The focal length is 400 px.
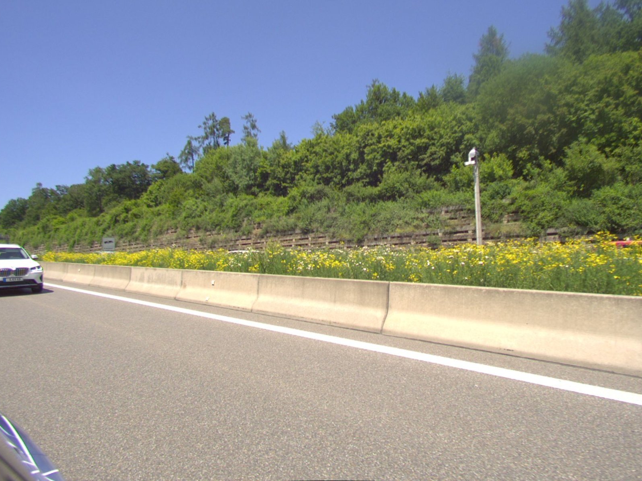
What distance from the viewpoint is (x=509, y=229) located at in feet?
89.6

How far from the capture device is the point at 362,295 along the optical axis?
6.96 meters

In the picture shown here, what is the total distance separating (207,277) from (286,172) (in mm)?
42321

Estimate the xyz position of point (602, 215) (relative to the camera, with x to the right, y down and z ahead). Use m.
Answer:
(17.33, -1.51, 24.05)

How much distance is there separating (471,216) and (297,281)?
24.7 metres

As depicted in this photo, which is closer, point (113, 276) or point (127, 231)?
point (113, 276)

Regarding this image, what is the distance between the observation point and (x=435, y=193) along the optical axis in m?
32.5

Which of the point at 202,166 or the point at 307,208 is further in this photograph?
the point at 202,166

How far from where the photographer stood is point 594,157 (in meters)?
24.2

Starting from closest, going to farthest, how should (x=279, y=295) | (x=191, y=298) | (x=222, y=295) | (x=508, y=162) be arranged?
(x=279, y=295) → (x=222, y=295) → (x=191, y=298) → (x=508, y=162)

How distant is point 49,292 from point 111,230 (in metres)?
69.8

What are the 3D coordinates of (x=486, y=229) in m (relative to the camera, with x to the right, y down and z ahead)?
(11.87, -0.77, 28.18)

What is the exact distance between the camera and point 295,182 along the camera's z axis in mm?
49867

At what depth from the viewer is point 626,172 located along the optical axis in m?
24.7

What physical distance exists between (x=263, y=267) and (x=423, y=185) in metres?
26.6

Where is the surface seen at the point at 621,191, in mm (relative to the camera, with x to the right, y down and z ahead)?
(18251, -2886, 23689)

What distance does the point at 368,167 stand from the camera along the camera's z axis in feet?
139

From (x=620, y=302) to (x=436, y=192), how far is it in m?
30.1

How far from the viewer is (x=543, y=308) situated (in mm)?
4962

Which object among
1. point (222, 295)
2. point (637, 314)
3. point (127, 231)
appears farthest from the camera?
point (127, 231)

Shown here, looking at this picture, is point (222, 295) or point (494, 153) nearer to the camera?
point (222, 295)

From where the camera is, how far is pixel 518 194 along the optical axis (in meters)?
27.6

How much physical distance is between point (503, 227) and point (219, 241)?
1389 inches
